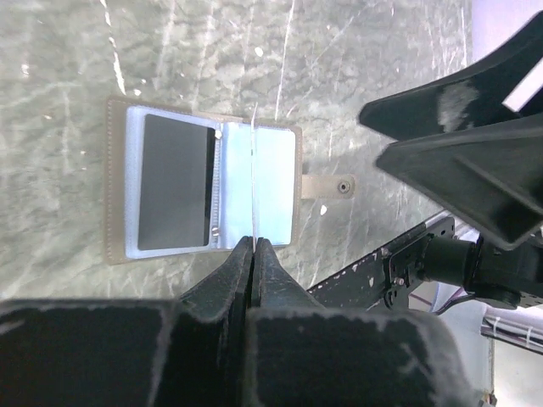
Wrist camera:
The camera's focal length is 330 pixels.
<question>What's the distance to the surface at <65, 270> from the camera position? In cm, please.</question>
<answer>19.5</answer>
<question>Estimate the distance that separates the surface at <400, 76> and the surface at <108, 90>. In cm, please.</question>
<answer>35.6</answer>
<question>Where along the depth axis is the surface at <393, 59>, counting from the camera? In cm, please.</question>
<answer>40.6</answer>
